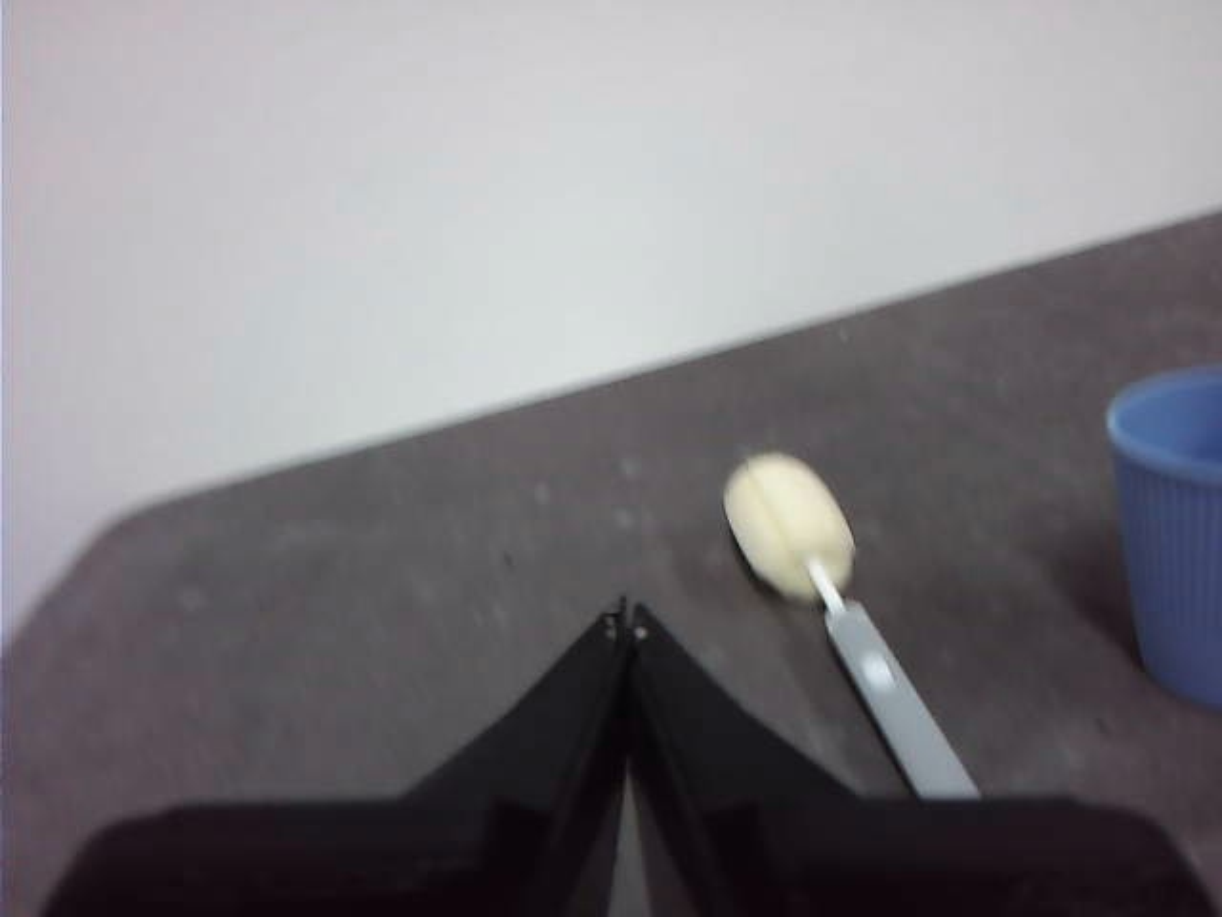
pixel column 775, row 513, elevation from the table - 4.4 centimetres.
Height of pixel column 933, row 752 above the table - 1.8 centimetres.
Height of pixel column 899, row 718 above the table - 1.9 centimetres.
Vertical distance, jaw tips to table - 18.4 centimetres.
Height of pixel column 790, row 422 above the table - 0.0 centimetres.
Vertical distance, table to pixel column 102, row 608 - 0.0 centimetres.
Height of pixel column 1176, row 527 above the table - 8.1 centimetres.
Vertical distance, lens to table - 26.4 centimetres.
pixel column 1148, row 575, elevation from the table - 5.3 centimetres.
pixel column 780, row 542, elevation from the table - 3.5 centimetres.
